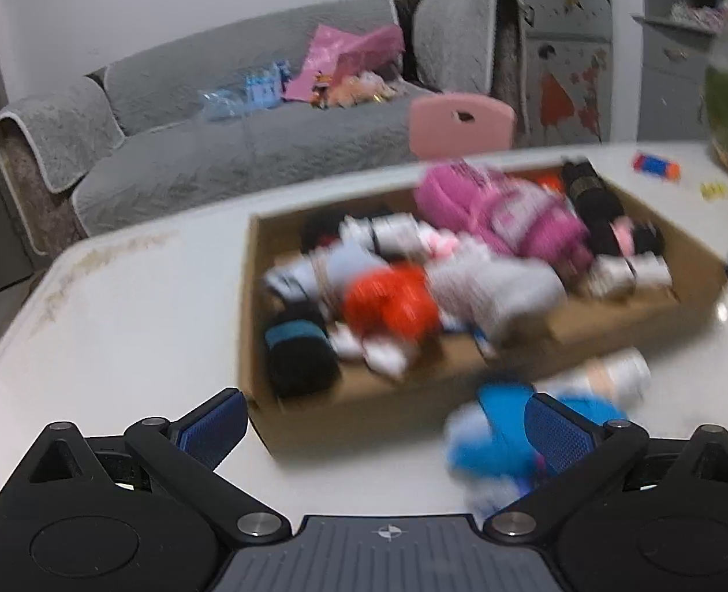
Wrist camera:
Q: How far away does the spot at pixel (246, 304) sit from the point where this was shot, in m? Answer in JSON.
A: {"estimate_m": 0.260}
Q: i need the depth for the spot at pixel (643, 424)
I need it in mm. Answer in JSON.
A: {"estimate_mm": 202}
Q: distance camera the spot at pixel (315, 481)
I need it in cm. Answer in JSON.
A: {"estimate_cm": 21.3}
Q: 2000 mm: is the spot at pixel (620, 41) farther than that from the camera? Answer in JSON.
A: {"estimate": false}
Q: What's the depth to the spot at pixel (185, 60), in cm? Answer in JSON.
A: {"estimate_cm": 135.6}
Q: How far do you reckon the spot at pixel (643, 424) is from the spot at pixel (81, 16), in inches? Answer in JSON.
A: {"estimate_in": 82.6}
